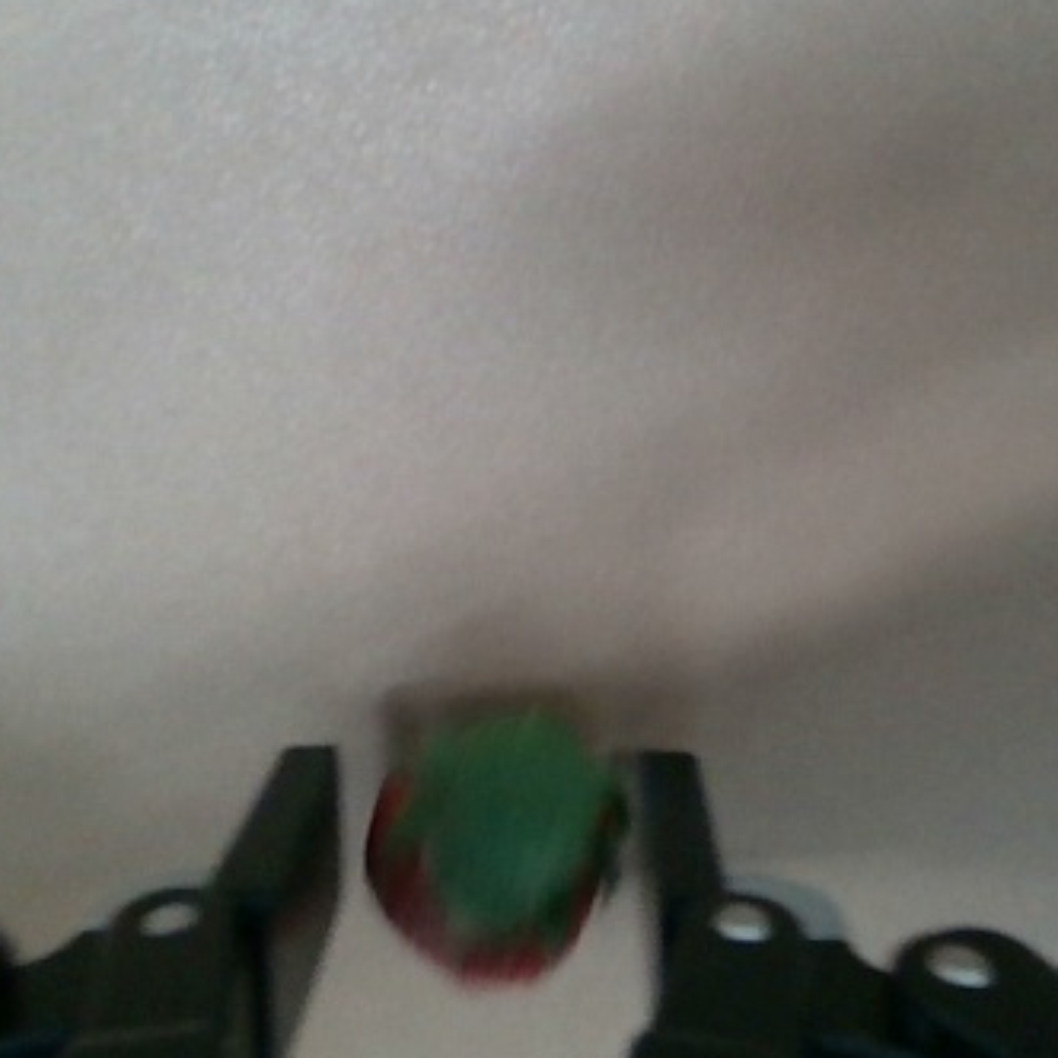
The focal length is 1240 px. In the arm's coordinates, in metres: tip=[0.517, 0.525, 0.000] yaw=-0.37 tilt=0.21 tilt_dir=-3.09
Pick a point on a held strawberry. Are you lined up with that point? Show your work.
Held strawberry: at (498, 862)
Going straight down, the gripper lands at: (494, 820)
Gap right in the image ~ 0.006 m
Gap up in the image ~ 0.008 m (measured in the arm's xy plane; from this camera angle, the point appears below the landing spot)
Image right, in the arm's axes = (cos(yaw), sin(yaw)) = (cos(-0.37), sin(-0.37)) = (0.932, -0.362)
Image up, in the arm's axes = (-sin(yaw), cos(yaw)) = (0.362, 0.932)
Move = gap right * image right + gap up * image up = 0.006 * (0.932, -0.362) + 0.008 * (0.362, 0.932) = (0.008, 0.005) m
Goal = tip + move = (0.517, 0.525) + (0.008, 0.005) = (0.525, 0.530) m
Length of the move = sqrt(0.008**2 + 0.005**2) = 0.009 m
Lined up (within 0.02 m)? 0.009 < 0.02, so yes
